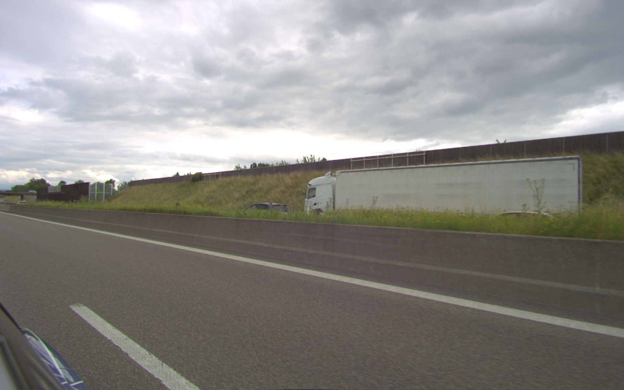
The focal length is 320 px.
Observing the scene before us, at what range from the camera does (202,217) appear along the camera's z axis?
1060cm

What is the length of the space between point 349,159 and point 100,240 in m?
36.8

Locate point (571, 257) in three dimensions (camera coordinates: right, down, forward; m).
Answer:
(3.58, 0.84, 4.39)

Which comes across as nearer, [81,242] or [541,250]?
[541,250]

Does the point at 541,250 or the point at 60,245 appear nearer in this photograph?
the point at 541,250

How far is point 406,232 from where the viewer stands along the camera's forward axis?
6003 mm

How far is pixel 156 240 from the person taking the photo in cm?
1177

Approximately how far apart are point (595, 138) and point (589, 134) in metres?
0.57

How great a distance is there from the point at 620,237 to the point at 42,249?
13389 millimetres

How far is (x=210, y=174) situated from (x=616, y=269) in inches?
2722

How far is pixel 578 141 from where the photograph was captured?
95.3 feet

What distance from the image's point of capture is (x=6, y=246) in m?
10.7

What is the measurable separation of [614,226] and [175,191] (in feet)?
253

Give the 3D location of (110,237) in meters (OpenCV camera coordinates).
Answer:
(-8.02, 1.71, 13.20)

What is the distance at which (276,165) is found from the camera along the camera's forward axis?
65.5 meters

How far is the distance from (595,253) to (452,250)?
5.84ft

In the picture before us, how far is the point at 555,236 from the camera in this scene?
453 centimetres

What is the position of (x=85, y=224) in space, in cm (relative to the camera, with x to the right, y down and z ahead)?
(-1279, 172, 1872)

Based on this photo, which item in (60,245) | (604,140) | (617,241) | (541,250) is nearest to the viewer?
(617,241)

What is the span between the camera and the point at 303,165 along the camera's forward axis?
5122 centimetres

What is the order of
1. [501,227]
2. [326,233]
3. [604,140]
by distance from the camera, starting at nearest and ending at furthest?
[501,227]
[326,233]
[604,140]

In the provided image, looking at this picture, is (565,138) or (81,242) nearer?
(81,242)

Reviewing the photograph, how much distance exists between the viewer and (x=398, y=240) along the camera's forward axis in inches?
238
